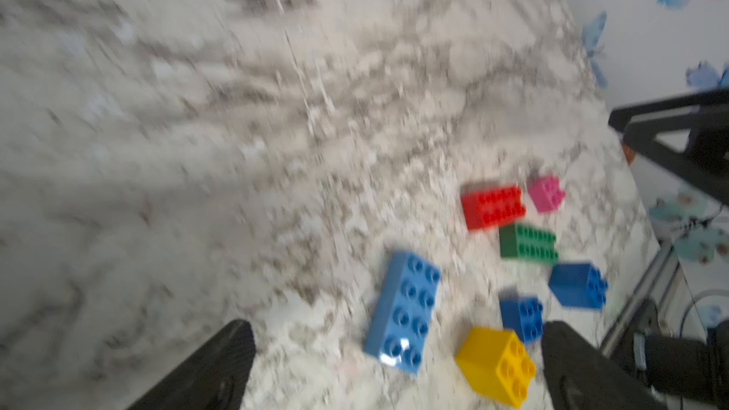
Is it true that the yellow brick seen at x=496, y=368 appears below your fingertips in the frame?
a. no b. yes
b
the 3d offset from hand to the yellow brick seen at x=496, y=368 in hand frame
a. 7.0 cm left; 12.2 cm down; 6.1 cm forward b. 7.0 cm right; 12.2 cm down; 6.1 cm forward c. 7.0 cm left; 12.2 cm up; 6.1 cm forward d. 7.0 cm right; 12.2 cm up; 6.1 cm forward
b
